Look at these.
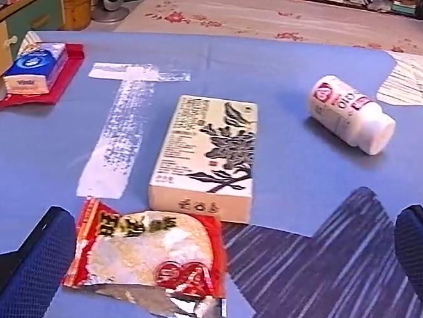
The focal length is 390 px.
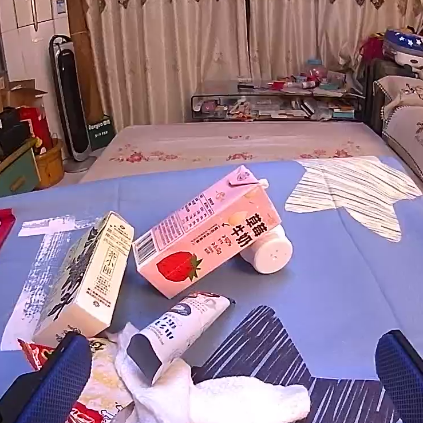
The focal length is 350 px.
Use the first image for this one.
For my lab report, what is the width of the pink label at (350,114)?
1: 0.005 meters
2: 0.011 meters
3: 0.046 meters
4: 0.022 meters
3
